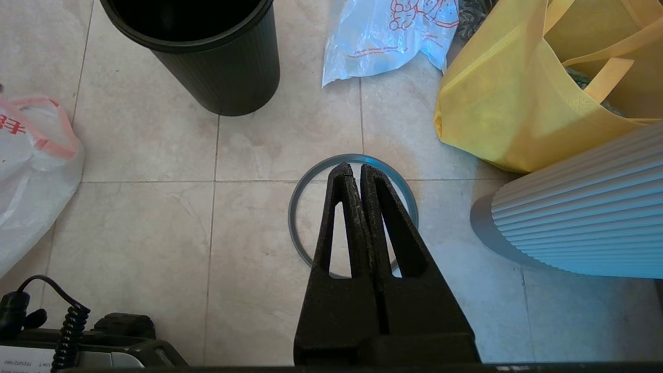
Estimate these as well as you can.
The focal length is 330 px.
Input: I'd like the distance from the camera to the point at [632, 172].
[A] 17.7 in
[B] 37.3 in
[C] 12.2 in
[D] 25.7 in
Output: [C] 12.2 in
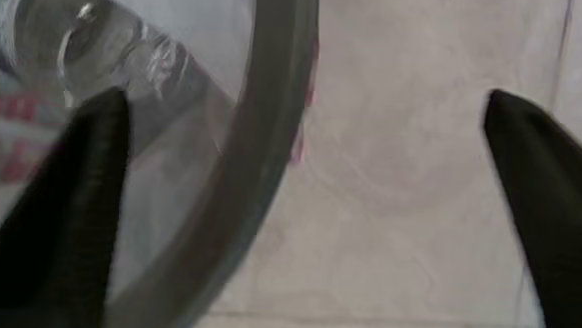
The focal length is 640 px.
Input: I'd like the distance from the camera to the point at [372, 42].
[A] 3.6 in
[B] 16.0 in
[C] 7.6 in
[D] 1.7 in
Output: [B] 16.0 in
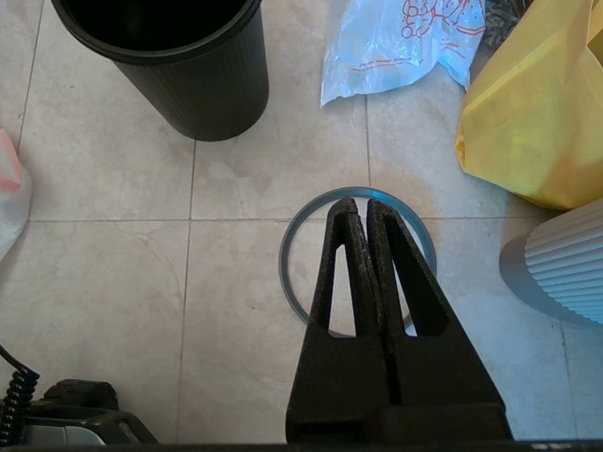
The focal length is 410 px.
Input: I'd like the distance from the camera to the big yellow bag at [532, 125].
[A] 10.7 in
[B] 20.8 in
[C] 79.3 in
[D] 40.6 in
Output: [B] 20.8 in
